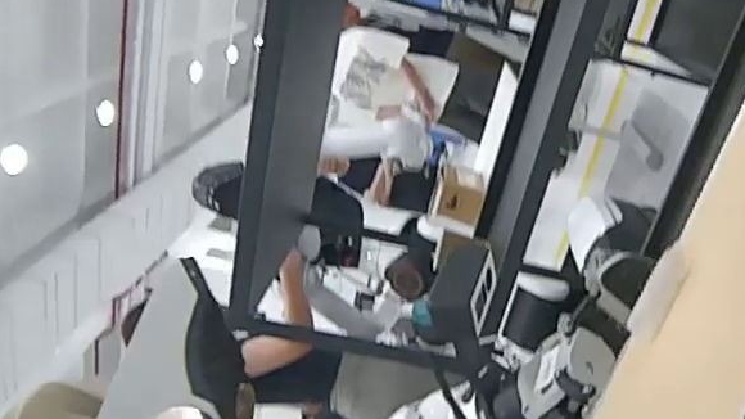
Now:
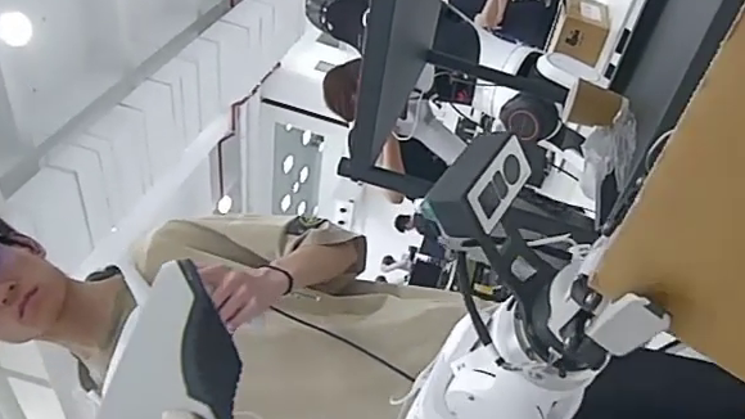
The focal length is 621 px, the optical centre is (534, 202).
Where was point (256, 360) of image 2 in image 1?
out of view
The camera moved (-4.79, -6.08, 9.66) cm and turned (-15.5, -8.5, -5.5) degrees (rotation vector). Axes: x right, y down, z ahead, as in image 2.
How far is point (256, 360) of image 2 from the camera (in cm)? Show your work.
Match in image 1: out of view, so can't triangulate
Depth by eye ~ 76.0 cm
